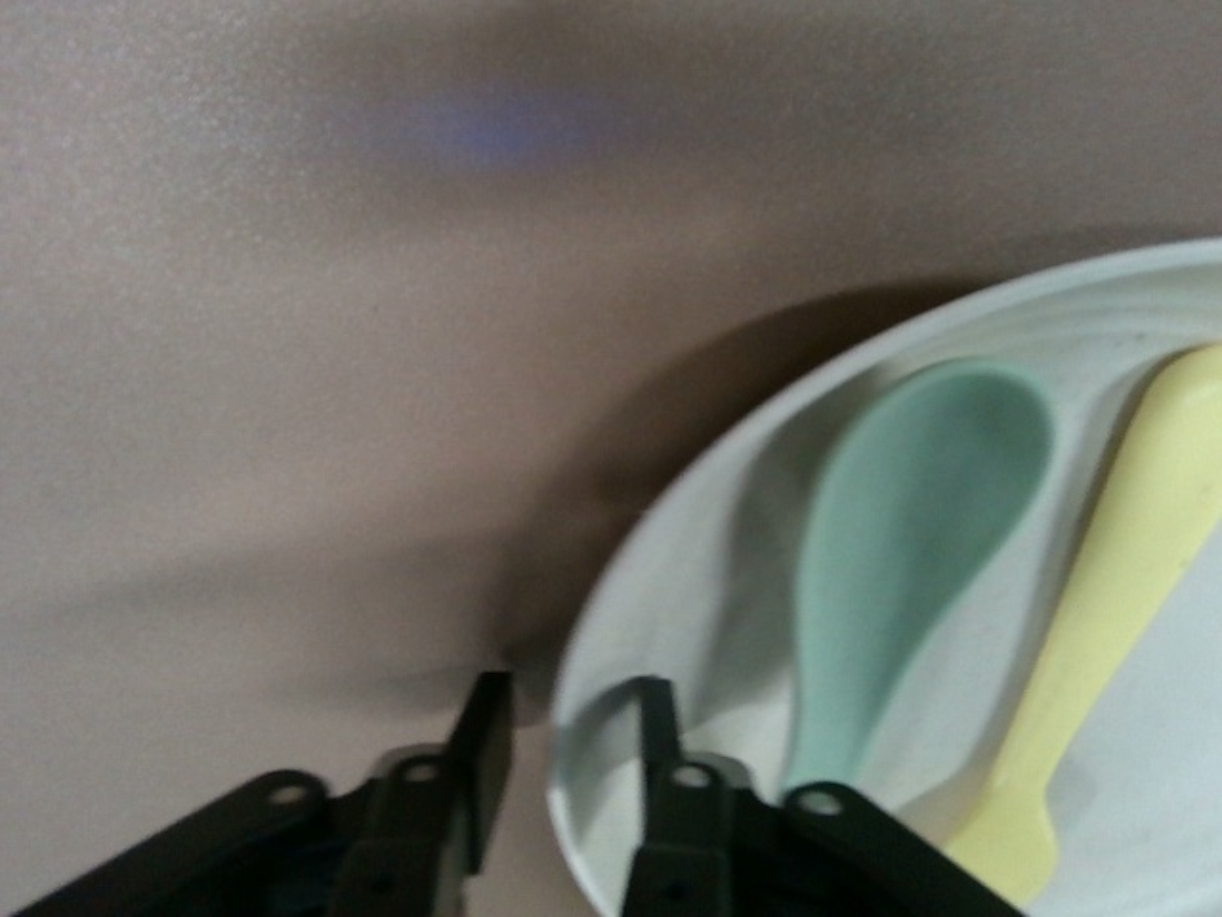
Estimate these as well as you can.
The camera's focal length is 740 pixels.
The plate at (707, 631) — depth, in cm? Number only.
15

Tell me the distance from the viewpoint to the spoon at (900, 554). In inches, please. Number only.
5

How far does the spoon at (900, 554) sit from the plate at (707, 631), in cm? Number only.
4

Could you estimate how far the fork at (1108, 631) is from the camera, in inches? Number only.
6

